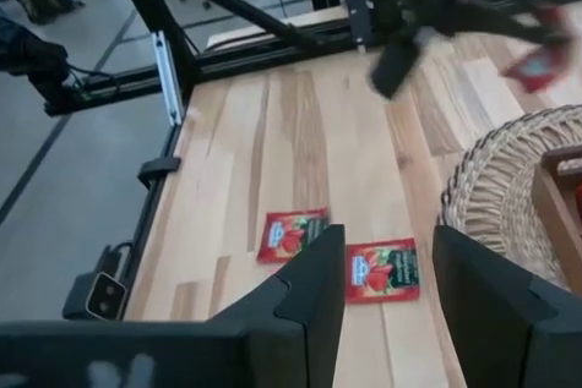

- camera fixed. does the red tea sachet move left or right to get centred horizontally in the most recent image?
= left
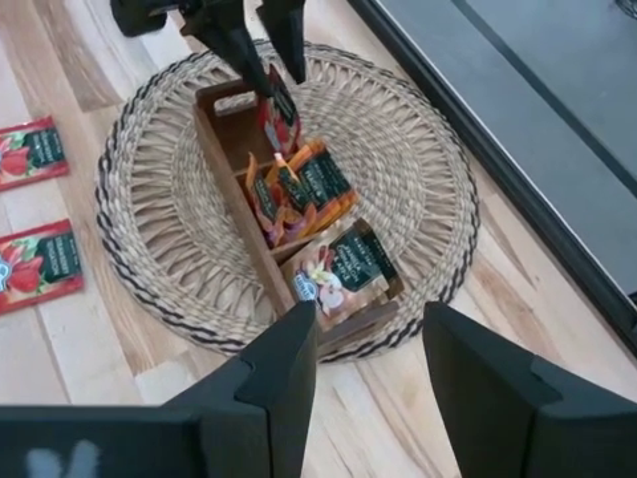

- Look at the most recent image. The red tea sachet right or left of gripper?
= left
